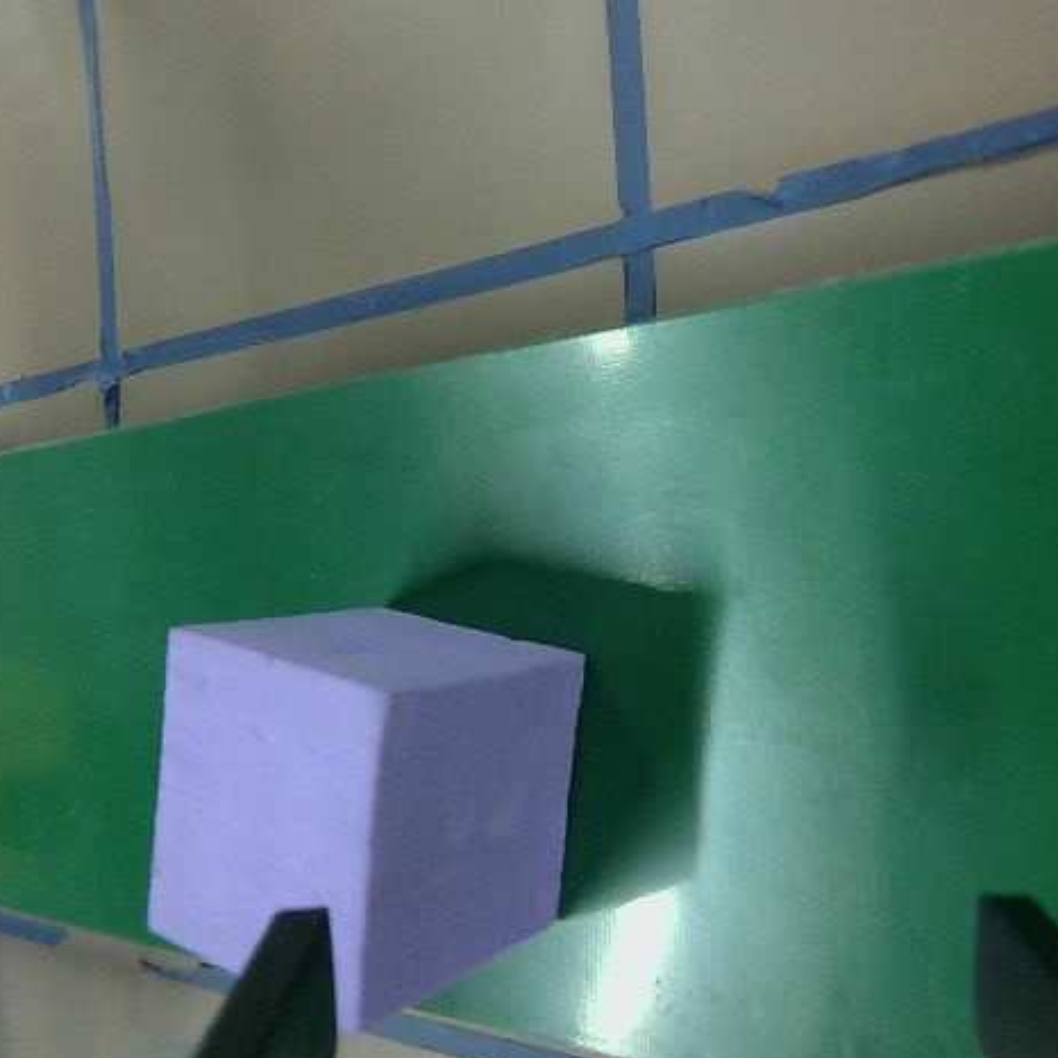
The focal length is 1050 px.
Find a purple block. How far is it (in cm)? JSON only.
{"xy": [366, 761], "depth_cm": 17.5}
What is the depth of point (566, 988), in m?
0.23
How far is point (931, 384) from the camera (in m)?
0.18
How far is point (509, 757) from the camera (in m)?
0.20
